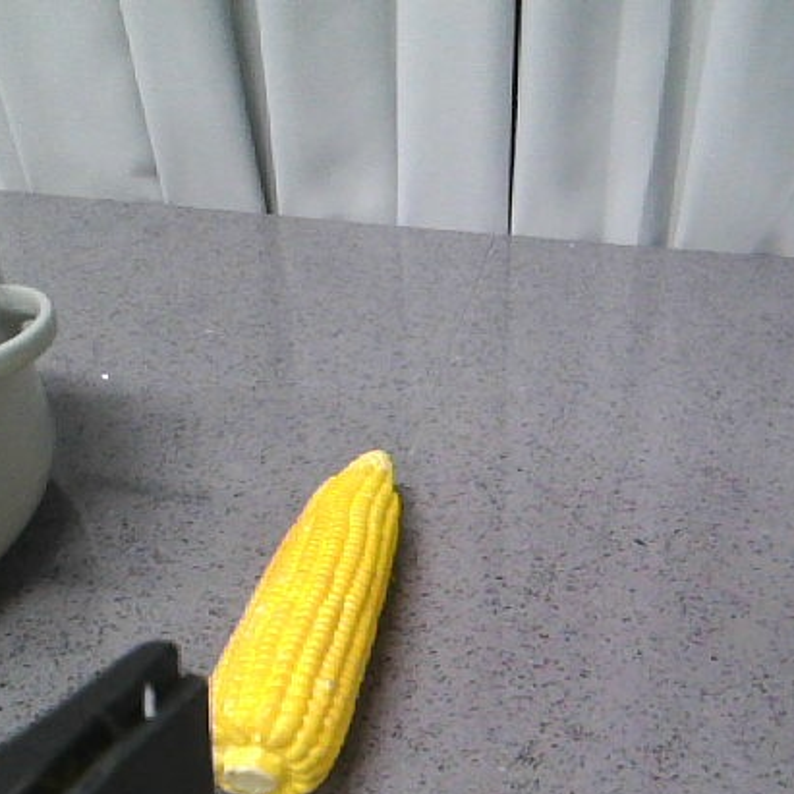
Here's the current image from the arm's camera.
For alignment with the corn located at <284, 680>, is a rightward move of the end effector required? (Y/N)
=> N
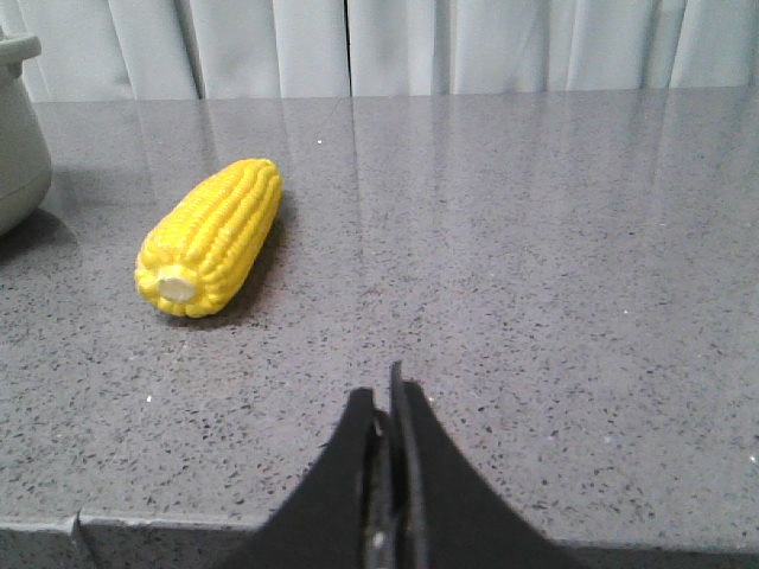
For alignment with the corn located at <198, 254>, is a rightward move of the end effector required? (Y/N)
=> N
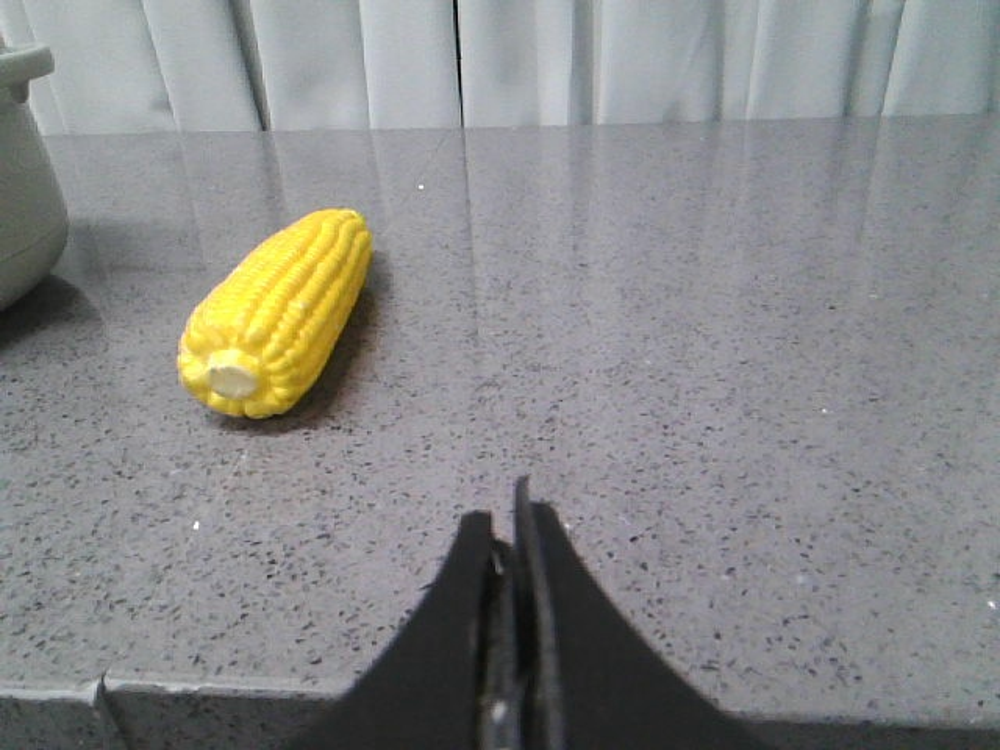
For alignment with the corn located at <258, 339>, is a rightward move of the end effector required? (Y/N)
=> N
